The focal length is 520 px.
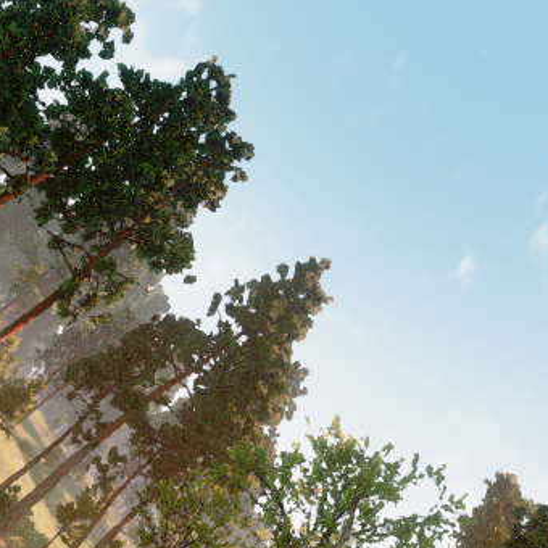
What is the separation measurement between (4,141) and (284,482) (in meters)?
27.9

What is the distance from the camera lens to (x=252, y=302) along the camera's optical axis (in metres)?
56.4

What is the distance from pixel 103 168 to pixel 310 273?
2981cm

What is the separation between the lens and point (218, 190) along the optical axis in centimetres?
4845

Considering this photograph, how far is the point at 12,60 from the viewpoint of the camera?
3372cm

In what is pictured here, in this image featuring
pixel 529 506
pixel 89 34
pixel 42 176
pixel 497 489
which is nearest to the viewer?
pixel 42 176

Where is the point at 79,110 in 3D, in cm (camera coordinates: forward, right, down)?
(3478, -1330, -1138)

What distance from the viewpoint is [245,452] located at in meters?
39.5

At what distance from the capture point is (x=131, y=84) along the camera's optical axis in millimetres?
41733

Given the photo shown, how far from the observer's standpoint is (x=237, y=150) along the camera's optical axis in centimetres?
4976

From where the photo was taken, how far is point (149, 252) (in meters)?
41.0

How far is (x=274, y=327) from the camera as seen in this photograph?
55790 millimetres

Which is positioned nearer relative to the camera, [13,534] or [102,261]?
[102,261]

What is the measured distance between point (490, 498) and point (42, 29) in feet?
227

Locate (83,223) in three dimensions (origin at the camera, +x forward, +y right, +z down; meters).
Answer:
(45.46, -16.85, -4.75)

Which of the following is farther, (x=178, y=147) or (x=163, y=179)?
(x=178, y=147)

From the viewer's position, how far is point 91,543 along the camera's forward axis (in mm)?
75421

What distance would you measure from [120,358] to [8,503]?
16.8 m

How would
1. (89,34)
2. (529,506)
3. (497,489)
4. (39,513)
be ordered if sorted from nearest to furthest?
(89,34)
(529,506)
(39,513)
(497,489)

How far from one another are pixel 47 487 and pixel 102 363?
1267 centimetres

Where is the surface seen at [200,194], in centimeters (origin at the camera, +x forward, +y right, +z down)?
(4644, -666, -750)

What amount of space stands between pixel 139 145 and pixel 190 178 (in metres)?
5.35

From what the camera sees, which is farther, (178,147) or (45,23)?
(178,147)
